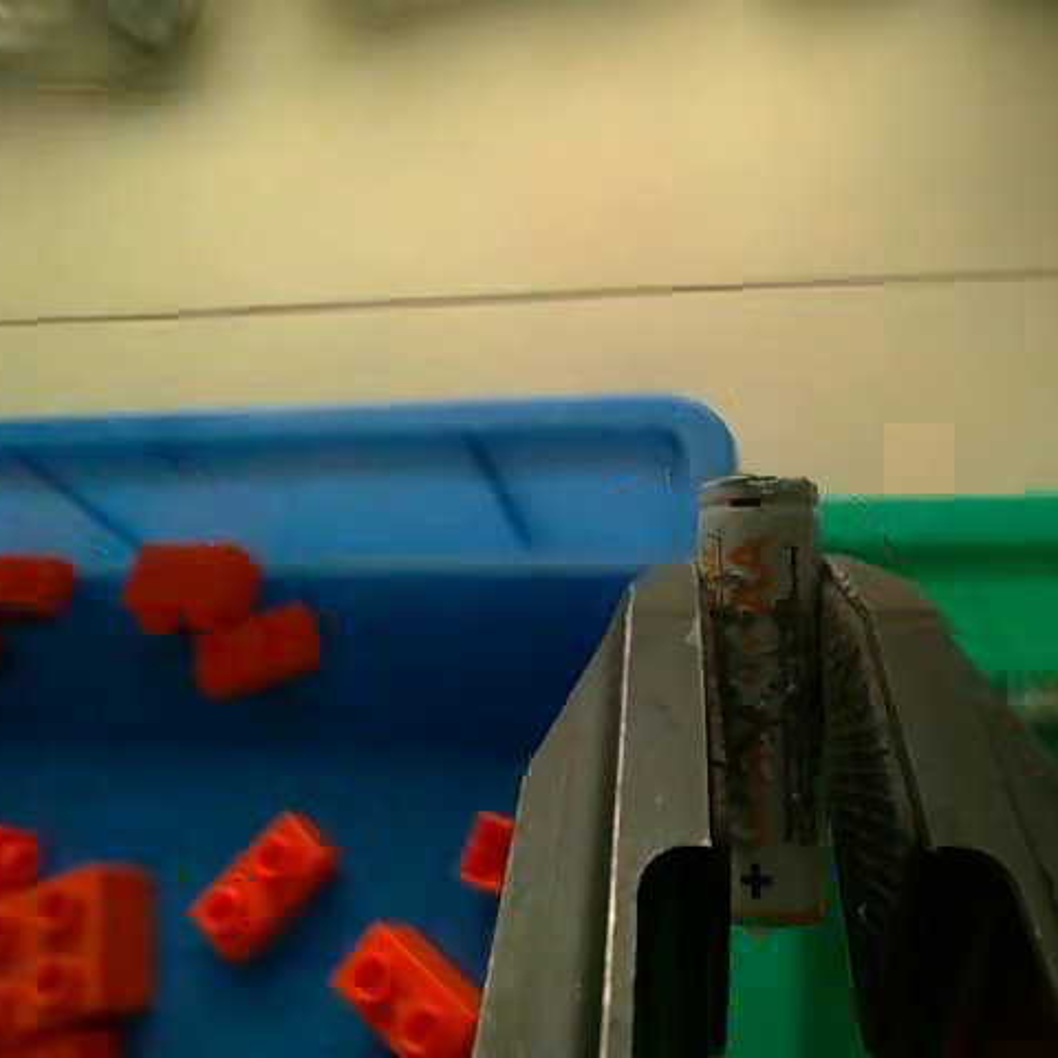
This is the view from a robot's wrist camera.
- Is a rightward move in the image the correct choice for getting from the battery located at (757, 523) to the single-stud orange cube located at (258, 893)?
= no
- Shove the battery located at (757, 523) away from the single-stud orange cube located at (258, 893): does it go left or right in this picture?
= right
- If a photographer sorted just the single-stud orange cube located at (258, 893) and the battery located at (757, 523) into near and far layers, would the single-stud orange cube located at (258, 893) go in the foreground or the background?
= the background
